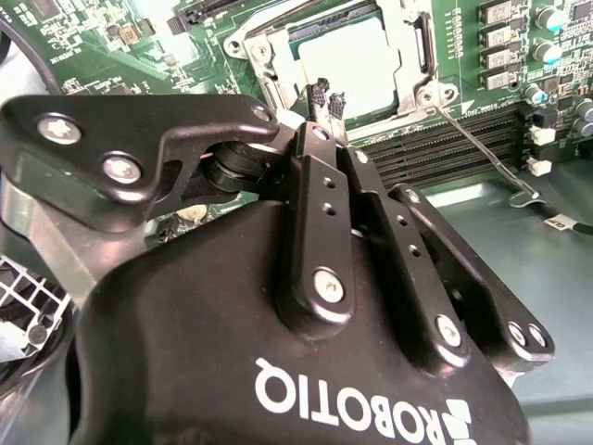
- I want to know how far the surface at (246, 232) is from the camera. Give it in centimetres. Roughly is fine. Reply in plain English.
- In camera coordinates, the surface at (246, 232) has a depth of 8 cm.
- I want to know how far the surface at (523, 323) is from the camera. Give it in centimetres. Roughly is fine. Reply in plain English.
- In camera coordinates, the surface at (523, 323) has a depth of 10 cm.
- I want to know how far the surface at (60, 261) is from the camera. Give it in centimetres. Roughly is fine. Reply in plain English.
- In camera coordinates, the surface at (60, 261) has a depth of 7 cm.
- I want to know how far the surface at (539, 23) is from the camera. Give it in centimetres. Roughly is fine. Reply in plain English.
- In camera coordinates, the surface at (539, 23) has a depth of 16 cm.
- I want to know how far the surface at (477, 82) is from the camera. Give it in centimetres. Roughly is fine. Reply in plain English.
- In camera coordinates, the surface at (477, 82) has a depth of 18 cm.
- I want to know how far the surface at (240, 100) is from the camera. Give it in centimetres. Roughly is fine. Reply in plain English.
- In camera coordinates, the surface at (240, 100) has a depth of 12 cm.
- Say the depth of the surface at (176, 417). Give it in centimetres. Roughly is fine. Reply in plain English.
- Along the camera's viewing axis, the surface at (176, 417) is 5 cm out.
